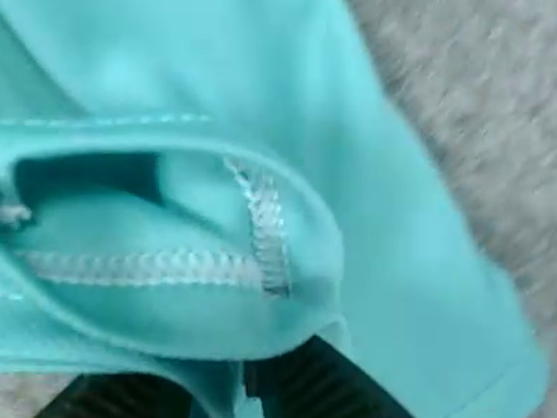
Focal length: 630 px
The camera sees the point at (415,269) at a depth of 15.5 cm.
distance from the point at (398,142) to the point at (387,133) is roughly 0.4 cm
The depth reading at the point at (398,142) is 14.6 cm.
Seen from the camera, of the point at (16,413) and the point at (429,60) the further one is the point at (16,413).
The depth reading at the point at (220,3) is 13.2 cm.
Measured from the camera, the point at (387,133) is 14.5 cm away.
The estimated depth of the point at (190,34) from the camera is 13.2 cm.
